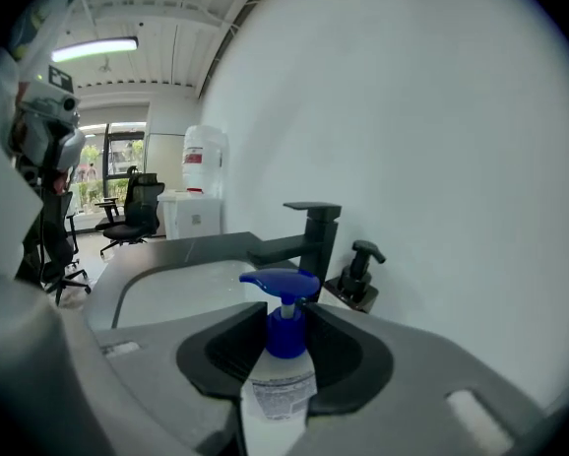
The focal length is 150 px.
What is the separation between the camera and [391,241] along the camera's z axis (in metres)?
0.217

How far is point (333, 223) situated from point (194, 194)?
3.162ft

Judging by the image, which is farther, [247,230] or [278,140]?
[247,230]

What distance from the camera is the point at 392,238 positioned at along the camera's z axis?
21.5cm

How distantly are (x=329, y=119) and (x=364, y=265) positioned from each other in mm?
313

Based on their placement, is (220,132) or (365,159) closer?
(365,159)

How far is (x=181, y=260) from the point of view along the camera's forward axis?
13.77 inches

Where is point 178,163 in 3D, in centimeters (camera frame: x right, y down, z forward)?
(-206.4, -124.7, 241.5)

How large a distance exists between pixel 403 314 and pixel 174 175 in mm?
3424

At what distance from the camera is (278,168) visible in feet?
1.468

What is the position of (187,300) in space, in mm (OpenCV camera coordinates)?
(-240, 180, 308)

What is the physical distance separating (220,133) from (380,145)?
101.3cm

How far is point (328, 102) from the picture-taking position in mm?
277

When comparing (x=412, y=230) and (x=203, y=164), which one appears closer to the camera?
(x=412, y=230)

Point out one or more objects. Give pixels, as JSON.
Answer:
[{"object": "water dispenser", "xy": [203, 162]}]

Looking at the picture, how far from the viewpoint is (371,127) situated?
0.713ft

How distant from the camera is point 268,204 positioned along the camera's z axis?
506 mm

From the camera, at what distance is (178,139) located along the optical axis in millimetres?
2313
